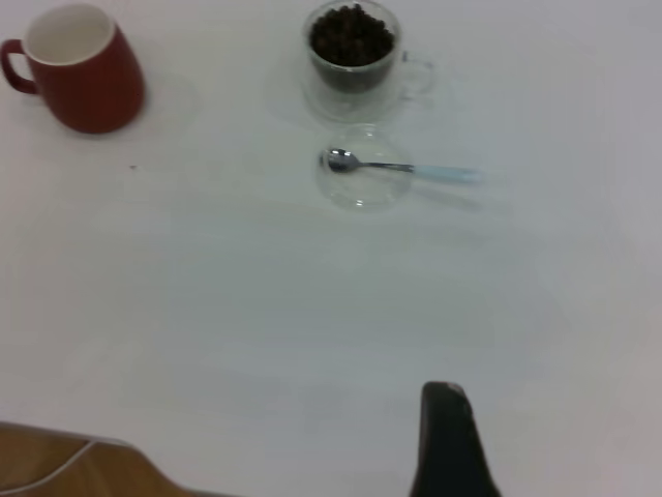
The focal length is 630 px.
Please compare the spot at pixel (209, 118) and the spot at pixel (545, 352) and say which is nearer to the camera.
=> the spot at pixel (545, 352)
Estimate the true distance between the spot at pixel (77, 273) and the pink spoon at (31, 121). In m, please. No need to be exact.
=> I can't see the pink spoon here.
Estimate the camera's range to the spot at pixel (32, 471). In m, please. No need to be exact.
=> about 1.38 meters
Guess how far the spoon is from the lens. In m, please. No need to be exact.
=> about 0.57 meters
